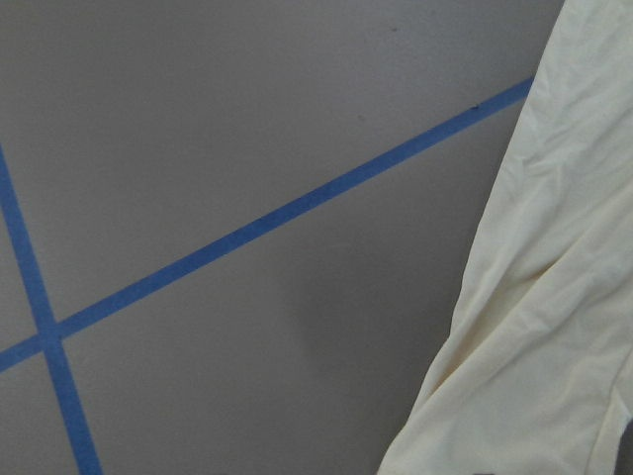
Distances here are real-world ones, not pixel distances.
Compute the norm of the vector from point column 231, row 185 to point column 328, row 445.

around 147 millimeters

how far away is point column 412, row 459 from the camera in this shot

around 195 millimeters

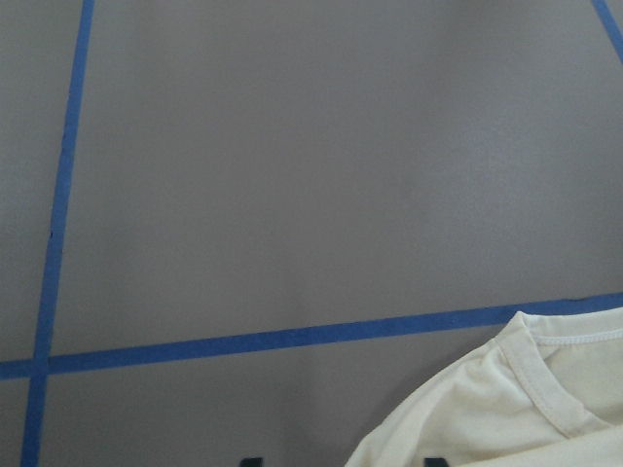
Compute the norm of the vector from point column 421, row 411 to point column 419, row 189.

around 133 millimeters

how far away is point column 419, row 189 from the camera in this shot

around 287 millimeters

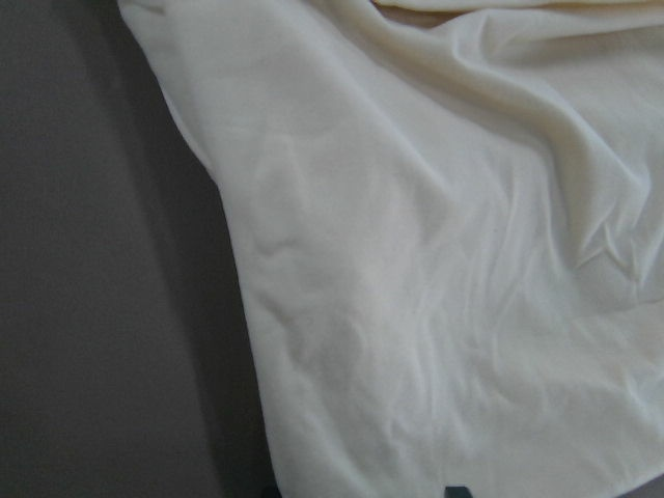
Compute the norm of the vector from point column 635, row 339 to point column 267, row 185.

around 172 millimeters

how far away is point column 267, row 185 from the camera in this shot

around 164 millimeters

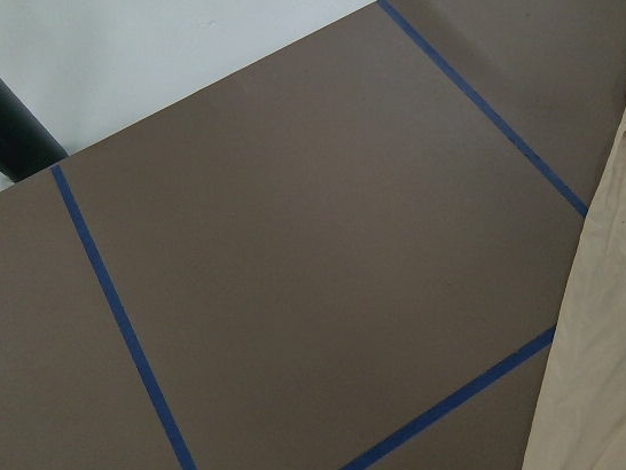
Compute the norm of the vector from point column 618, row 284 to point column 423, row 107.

around 245 millimeters

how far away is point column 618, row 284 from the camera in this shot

around 446 millimeters

